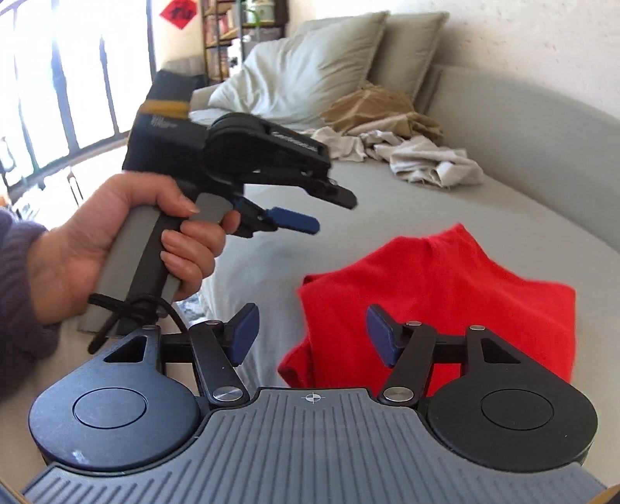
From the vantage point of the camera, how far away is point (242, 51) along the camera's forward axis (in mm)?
1450

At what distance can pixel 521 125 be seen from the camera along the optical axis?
0.494m

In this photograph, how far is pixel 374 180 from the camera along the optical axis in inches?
19.40

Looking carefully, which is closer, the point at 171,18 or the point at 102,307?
the point at 102,307

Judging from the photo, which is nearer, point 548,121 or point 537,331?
point 537,331

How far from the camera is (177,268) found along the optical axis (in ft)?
0.528

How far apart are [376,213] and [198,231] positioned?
0.900 ft

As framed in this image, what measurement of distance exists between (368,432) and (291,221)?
0.739 feet

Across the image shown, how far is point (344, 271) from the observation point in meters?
0.239

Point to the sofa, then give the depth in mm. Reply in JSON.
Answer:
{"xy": [407, 206], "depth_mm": 417}

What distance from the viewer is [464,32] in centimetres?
60.7

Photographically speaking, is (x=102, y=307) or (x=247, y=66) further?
(x=247, y=66)

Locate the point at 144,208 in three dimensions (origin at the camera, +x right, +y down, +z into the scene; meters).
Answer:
(-0.107, -0.024, 0.157)

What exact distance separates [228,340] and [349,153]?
0.569 m

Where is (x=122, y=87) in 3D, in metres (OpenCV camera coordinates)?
(-2.009, -1.639, 2.148)

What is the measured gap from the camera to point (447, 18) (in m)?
0.581

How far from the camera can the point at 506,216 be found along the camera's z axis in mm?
399

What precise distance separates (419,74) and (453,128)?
0.185m

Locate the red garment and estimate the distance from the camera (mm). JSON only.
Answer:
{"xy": [457, 287], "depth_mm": 239}
